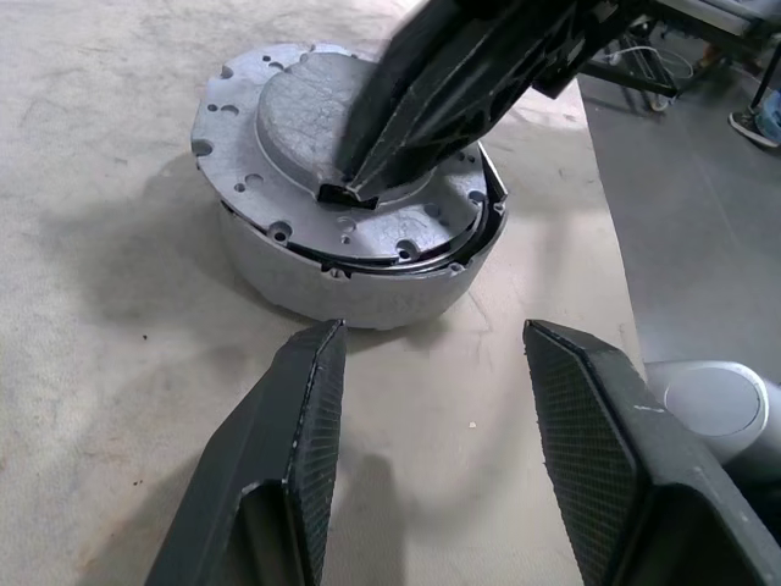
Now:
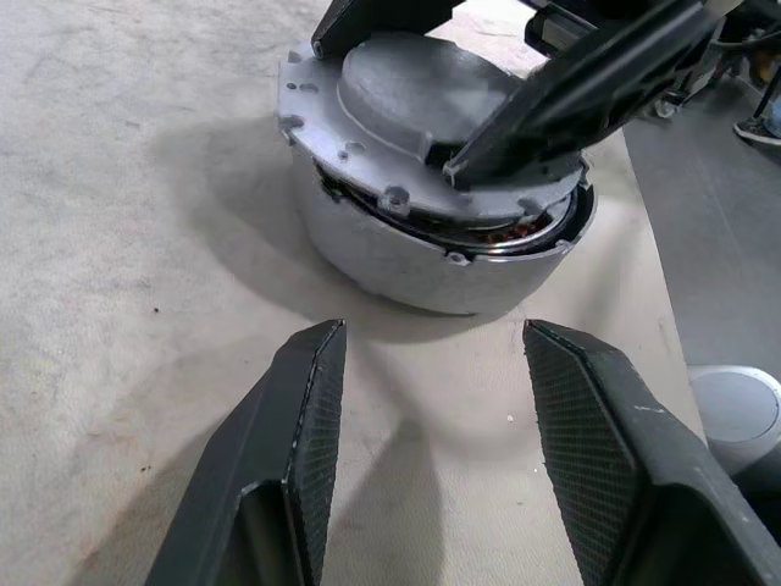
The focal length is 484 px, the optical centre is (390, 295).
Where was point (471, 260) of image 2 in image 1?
moved
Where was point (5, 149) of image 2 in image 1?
[4, 192]
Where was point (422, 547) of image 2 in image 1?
[389, 545]
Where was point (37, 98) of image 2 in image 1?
[31, 141]
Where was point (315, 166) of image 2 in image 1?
moved
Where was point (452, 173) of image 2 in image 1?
moved
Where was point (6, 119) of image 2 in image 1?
[4, 163]
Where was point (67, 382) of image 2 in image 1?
[66, 407]
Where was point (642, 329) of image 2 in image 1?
[604, 334]
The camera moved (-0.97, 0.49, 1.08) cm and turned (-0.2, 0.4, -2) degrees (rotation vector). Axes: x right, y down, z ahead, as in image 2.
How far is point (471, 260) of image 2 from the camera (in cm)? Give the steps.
Same point in image 1: it moved, so can't triangulate
Estimated depth ≈ 11.8 cm
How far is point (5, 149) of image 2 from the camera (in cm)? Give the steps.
Same point in image 1: (4, 192)
Lens distortion: too large to triangulate
Estimated depth ≈ 13.2 cm
